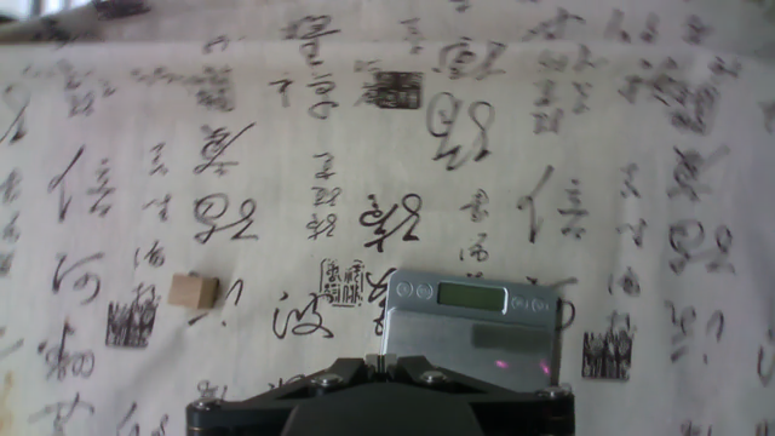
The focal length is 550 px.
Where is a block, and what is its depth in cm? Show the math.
Pixel: (193, 292)
Edges: (170, 288), (217, 295)
Apparent size = √((217 - 170)² + (295 - 288)²) = 48 px
Physical size ≈ 2.8 cm
Distance = focal length · physical size / apparent size = 550 · 2.8 / 48 = 32.1 cm
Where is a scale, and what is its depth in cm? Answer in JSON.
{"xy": [472, 327], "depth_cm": 33.4}
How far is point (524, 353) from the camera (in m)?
0.332
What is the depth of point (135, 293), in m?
0.350
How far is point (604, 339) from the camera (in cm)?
34.1
